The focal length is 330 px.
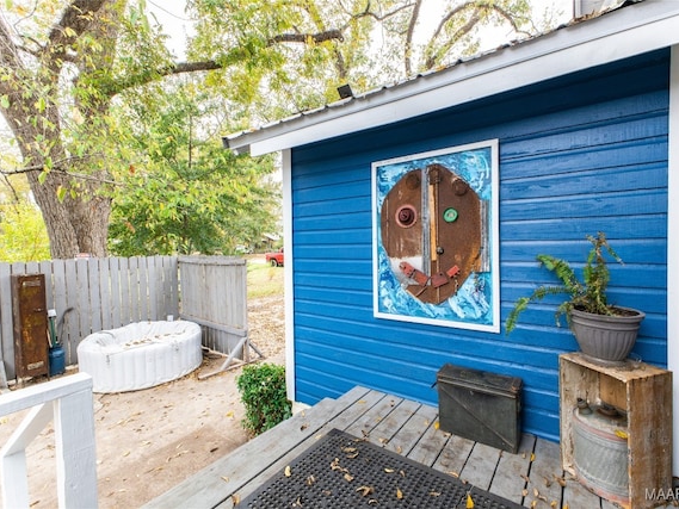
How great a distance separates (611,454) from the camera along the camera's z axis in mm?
1468

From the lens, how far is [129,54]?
5812 millimetres

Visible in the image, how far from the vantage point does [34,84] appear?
138 inches

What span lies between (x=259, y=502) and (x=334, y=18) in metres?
8.68

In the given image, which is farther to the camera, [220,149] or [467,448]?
[220,149]

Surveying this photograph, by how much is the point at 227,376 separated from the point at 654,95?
197 inches

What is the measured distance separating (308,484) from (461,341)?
4.23 feet

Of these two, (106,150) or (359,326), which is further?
(106,150)

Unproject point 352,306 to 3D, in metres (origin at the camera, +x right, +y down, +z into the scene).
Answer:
(0.11, 0.45, 2.76)

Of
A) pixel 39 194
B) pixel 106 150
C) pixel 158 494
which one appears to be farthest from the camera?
pixel 39 194

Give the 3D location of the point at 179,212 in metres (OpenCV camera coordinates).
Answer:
(-3.67, -0.96, 7.48)

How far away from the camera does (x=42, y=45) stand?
4.92 metres

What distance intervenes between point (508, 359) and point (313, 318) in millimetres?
1637

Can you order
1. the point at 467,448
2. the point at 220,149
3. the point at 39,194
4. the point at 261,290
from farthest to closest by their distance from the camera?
the point at 261,290, the point at 220,149, the point at 39,194, the point at 467,448

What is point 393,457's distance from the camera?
5.97ft

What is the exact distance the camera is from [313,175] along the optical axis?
2926mm

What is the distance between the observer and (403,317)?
2464mm

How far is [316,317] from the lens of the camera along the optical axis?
3.00 meters

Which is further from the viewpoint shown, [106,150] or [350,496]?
[106,150]

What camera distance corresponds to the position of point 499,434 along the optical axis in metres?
1.86

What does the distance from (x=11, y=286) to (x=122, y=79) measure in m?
3.90

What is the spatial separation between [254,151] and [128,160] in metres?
3.27

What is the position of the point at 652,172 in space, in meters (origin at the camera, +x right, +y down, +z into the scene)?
(1.58, -0.42, 1.64)
